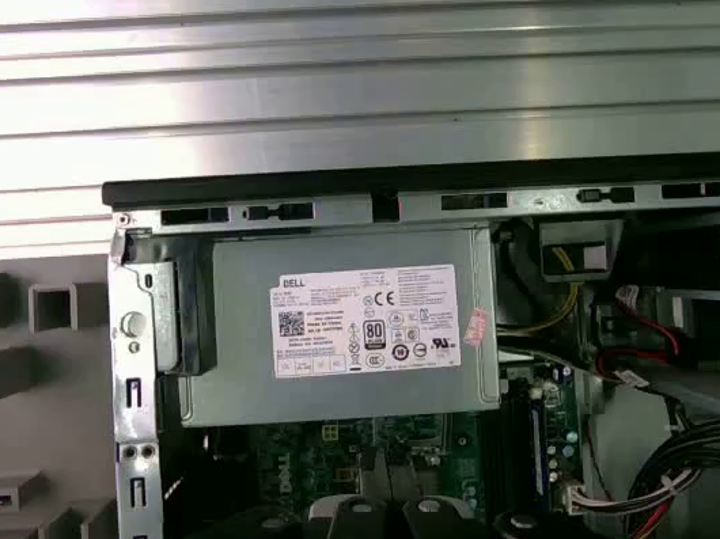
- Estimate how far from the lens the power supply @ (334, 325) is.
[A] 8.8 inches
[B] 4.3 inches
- A
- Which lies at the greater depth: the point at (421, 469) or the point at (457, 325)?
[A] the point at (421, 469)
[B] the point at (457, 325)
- A
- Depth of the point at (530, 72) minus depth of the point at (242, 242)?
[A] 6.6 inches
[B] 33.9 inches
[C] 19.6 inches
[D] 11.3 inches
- A
